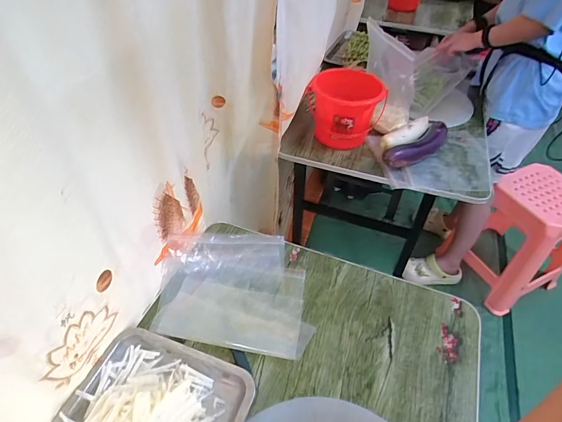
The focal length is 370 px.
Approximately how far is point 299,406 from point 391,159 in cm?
63.9

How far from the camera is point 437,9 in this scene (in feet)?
6.388

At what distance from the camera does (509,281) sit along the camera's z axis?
58.99 inches

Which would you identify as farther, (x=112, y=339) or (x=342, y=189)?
(x=342, y=189)

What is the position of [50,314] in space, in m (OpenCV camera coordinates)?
(-0.291, 0.131, 0.469)

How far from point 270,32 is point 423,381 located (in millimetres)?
746

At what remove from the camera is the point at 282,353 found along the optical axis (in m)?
0.634

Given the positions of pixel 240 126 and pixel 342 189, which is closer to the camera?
pixel 240 126

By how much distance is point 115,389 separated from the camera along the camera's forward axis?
0.581 metres

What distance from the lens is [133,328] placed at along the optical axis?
25.74 inches

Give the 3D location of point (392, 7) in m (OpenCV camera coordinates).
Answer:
(0.529, -0.965, 1.761)

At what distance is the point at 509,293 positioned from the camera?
4.889 feet

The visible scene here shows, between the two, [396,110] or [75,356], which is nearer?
[75,356]

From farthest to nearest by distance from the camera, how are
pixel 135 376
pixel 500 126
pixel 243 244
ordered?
pixel 500 126 → pixel 243 244 → pixel 135 376

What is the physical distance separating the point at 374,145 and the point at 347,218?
0.259 m

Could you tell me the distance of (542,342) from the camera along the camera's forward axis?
1.591 m

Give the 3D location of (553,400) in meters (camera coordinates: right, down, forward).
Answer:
(0.298, 0.208, 0.406)

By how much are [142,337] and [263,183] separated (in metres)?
0.634

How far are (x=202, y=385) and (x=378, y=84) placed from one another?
873 millimetres

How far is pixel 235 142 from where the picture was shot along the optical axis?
38.68 inches

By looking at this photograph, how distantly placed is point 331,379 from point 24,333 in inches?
17.88

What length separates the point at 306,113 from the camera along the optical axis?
3.815ft

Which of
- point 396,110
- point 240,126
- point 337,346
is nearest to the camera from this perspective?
point 337,346
